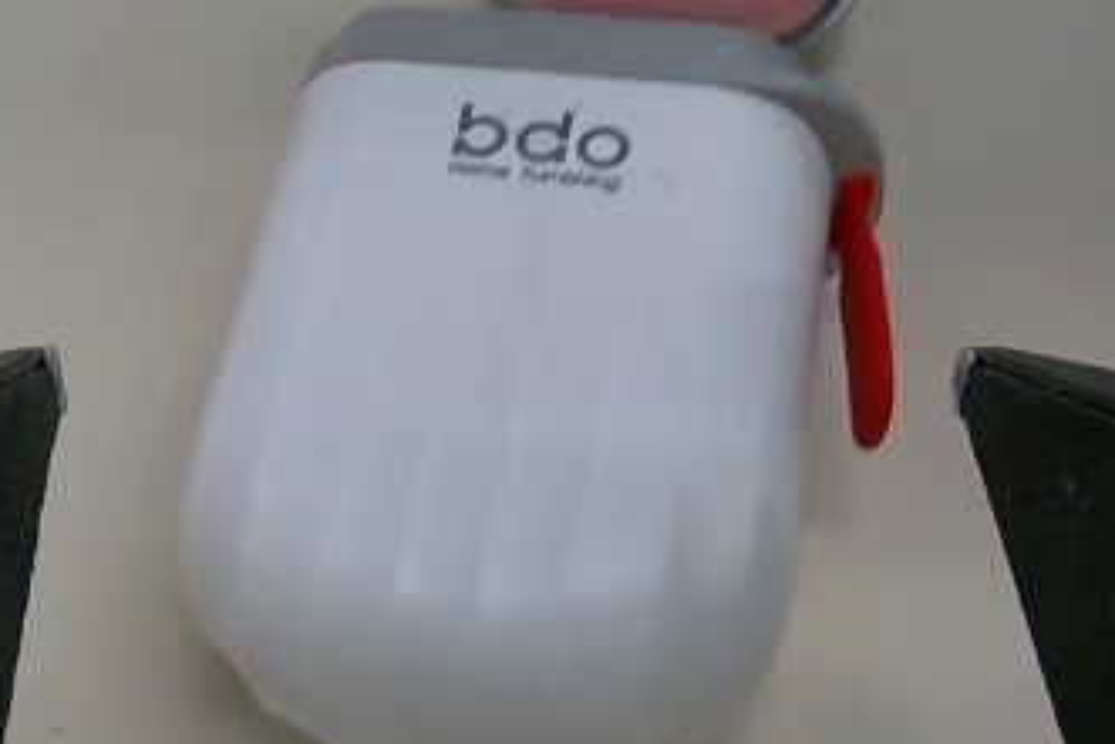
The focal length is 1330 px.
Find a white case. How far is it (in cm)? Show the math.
Pixel: (496, 483)
Endpoints: (229, 334), (800, 452)
Span in the image = sqrt((800 - 229)^2 + (452 - 334)^2) = 583 px
Physical span: about 5.9 cm
Distance = focal length * physical span / span in the image = 1330 * 5.9 / 583 = 13.5 cm
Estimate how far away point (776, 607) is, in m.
0.12
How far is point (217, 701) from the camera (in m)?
0.14
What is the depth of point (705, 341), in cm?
13.1
